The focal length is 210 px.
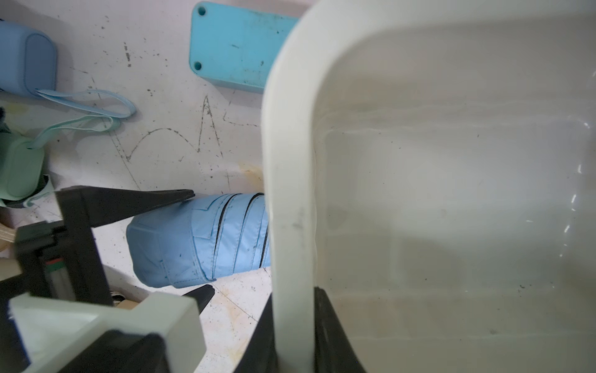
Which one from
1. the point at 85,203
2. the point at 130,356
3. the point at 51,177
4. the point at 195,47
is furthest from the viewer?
the point at 51,177

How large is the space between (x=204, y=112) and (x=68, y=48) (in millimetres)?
134

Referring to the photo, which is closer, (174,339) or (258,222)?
(174,339)

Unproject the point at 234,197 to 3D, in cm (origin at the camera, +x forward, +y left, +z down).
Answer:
(19.0, 5.5, 1.3)

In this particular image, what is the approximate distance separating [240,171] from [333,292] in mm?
135

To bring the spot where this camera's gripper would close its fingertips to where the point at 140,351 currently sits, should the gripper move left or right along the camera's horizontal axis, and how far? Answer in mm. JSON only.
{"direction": "left", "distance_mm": 54}

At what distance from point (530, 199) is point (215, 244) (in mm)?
258

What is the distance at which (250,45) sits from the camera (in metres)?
0.159

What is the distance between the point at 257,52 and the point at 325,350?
0.174 m

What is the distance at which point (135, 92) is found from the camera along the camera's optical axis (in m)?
0.196

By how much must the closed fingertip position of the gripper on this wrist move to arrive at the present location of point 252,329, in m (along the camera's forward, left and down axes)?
(0.141, 0.049, 0.104)

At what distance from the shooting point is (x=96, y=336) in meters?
0.078

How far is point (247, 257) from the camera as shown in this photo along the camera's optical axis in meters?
0.183

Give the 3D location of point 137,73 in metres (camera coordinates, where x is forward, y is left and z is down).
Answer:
(0.194, 0.146, -0.094)

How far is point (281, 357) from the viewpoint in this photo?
65mm

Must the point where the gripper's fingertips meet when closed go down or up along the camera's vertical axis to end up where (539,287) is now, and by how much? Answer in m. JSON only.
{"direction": "down", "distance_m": 0.033}

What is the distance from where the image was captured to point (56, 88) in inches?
7.76

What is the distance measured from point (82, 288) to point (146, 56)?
0.180 m

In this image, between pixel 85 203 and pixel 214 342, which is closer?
pixel 85 203

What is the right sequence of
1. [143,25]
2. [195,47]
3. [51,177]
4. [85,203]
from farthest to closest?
[51,177]
[143,25]
[195,47]
[85,203]

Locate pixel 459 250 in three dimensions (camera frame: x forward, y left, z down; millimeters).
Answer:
(178, -141, 54)

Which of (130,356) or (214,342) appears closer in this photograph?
(130,356)

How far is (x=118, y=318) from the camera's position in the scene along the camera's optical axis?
0.083 m

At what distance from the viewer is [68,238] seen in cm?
11.7

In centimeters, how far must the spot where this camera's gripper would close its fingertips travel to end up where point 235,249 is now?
9.9

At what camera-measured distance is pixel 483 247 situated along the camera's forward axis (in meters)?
0.176

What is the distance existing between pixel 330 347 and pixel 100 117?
26.2 centimetres
